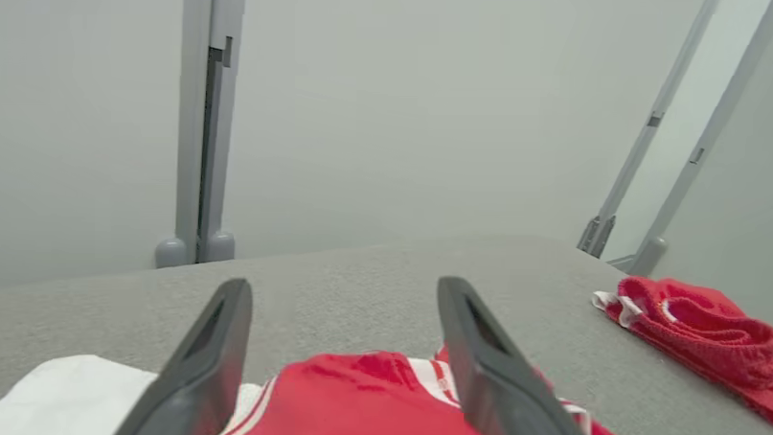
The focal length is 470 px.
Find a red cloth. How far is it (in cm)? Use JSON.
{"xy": [750, 357], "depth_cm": 32.6}
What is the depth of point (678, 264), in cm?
103.7
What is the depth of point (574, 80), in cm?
89.3
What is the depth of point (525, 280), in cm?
46.2
